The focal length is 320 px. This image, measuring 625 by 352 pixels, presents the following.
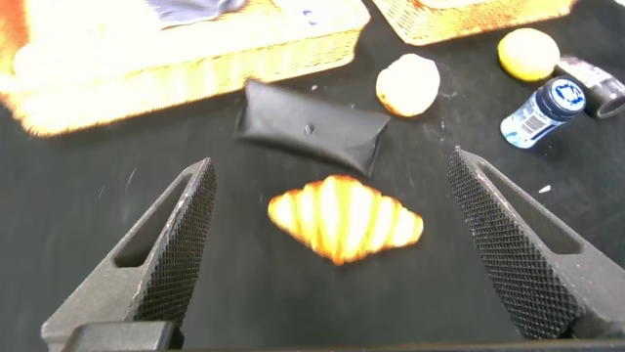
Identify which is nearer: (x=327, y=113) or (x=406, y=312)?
(x=406, y=312)

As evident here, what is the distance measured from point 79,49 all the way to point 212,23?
163 mm

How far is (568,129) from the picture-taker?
0.45m

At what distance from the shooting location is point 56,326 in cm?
6.2

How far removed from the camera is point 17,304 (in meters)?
0.26

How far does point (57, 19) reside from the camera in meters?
0.39

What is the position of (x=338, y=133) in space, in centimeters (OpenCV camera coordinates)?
(3.5, -4.5, 34.7)

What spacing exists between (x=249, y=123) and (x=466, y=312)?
0.969 ft

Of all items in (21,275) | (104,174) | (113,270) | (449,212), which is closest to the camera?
(113,270)

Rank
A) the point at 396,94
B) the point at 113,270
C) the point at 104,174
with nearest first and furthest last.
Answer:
the point at 113,270 → the point at 104,174 → the point at 396,94

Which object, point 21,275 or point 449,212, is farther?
point 449,212

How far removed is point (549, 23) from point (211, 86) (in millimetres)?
619

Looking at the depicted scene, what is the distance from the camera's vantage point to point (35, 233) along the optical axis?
282mm

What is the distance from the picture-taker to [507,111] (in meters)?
0.45

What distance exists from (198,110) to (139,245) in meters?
0.32

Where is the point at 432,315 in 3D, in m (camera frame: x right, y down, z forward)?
(0.121, 0.135, 0.301)

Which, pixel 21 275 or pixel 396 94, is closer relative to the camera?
pixel 21 275

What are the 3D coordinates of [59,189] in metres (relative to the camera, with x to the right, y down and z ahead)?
(-0.241, 0.014, 0.304)

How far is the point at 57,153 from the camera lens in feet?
1.05

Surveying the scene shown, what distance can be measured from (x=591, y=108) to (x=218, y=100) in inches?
21.05

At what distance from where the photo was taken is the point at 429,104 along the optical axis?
399 mm

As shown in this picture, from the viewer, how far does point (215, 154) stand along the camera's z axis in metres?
0.35

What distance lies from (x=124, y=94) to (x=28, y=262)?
0.18 meters
